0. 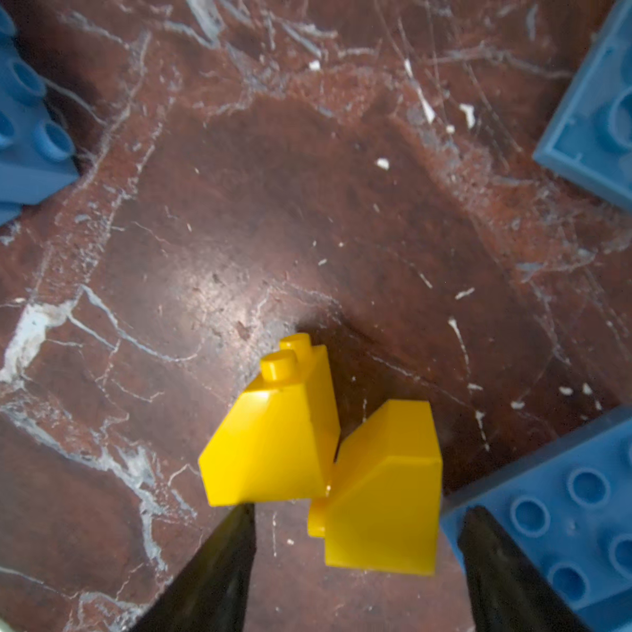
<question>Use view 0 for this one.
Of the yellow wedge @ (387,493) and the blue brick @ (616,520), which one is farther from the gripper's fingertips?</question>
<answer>The blue brick</answer>
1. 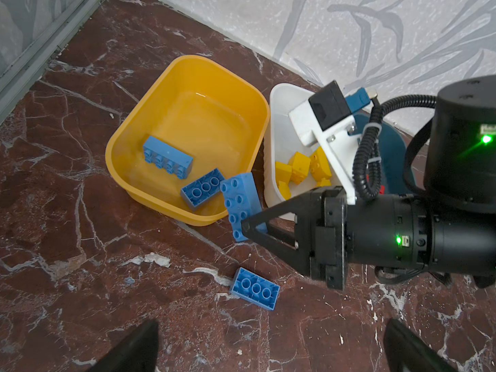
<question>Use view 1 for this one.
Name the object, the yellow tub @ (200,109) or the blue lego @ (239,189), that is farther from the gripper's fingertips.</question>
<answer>The yellow tub</answer>
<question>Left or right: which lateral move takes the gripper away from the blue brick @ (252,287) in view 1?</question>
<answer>Right</answer>
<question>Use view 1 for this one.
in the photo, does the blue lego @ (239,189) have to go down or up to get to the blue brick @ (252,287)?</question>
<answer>Down</answer>
